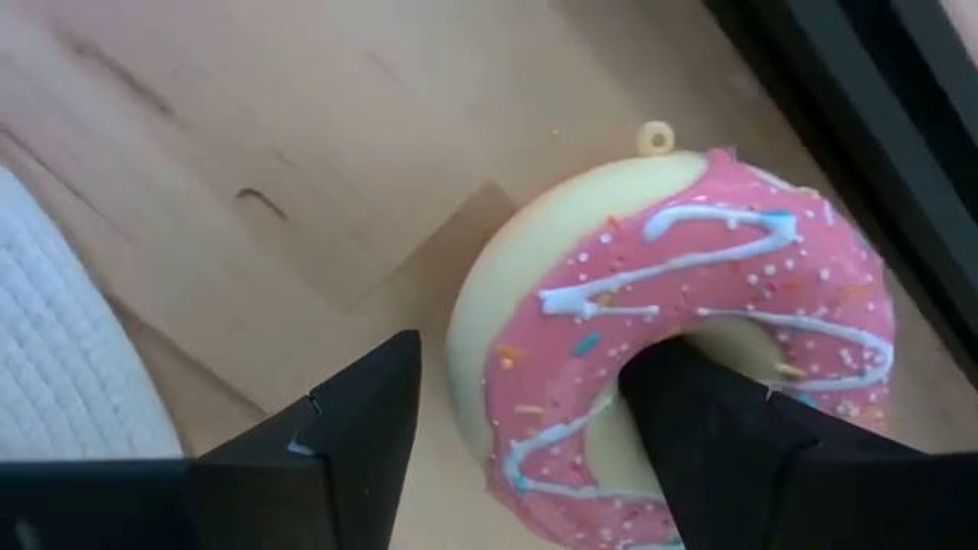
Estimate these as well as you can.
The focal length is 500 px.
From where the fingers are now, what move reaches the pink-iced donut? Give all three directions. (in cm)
right by 2.1, up by 2.4 and back by 2.5

